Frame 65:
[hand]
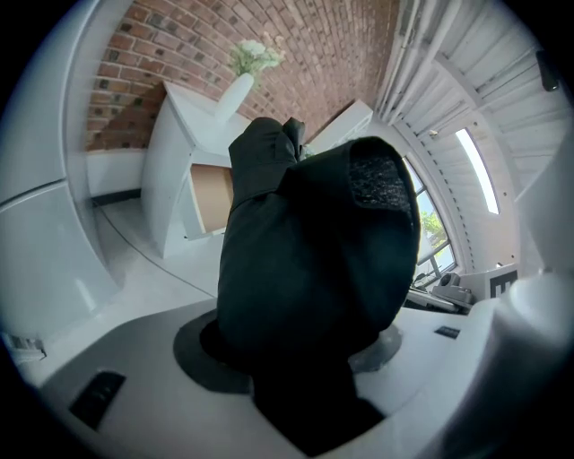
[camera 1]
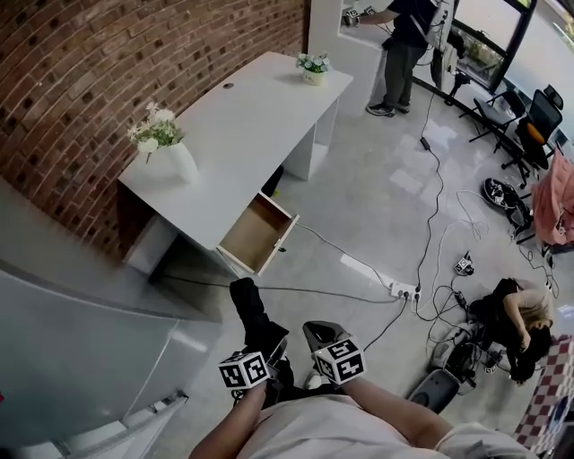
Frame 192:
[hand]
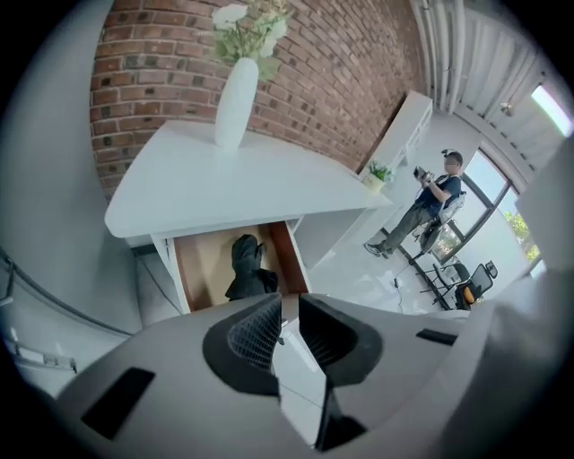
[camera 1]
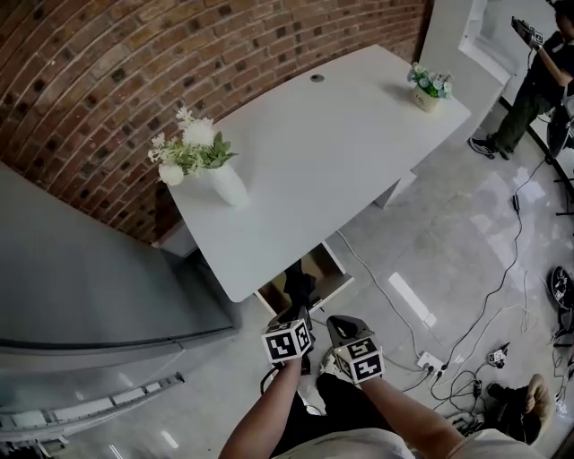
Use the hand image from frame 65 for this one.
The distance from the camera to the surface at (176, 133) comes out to 30.1 cm.
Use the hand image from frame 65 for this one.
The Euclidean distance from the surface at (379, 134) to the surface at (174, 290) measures 387.7 cm.
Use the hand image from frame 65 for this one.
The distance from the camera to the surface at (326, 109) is 131.7 cm.
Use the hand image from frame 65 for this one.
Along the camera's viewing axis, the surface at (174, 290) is 57.4 cm out.
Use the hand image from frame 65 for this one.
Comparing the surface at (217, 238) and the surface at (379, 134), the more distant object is the surface at (379, 134).
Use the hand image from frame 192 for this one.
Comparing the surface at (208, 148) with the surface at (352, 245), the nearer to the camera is the surface at (208, 148).
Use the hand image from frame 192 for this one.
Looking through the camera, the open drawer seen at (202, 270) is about 30.0 cm away.
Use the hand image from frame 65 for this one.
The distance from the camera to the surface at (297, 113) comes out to 111.7 cm.
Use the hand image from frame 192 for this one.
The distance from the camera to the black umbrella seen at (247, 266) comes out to 27.0 cm.
